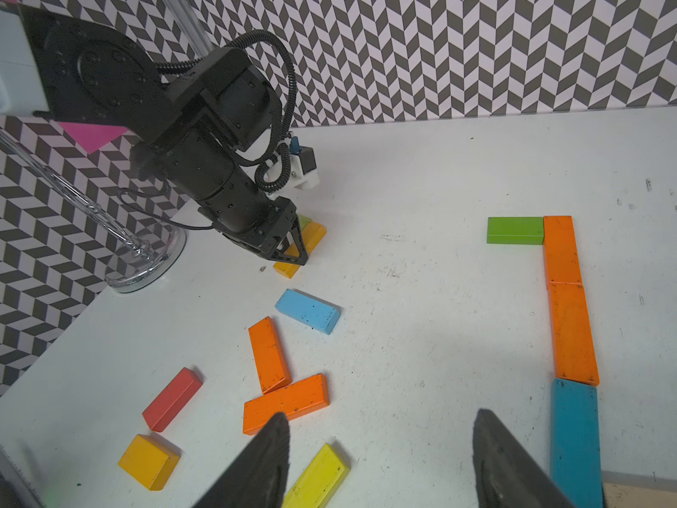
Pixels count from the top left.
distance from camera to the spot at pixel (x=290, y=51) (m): 0.596
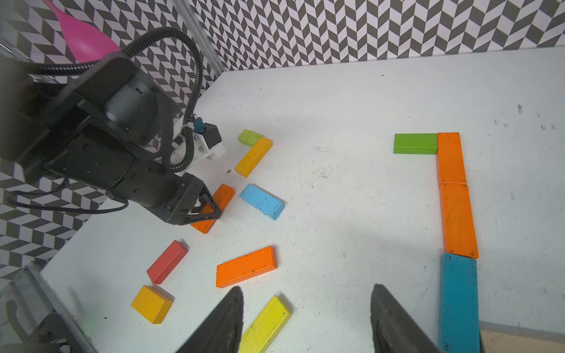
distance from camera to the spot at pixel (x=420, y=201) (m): 0.268
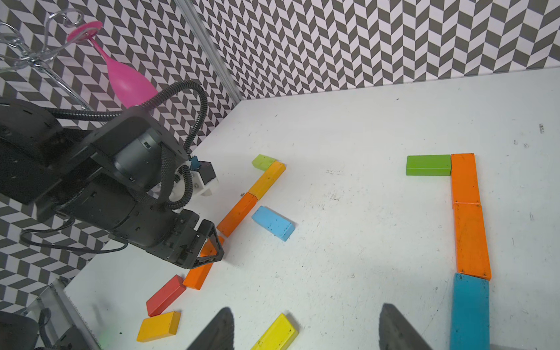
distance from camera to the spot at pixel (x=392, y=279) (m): 0.254
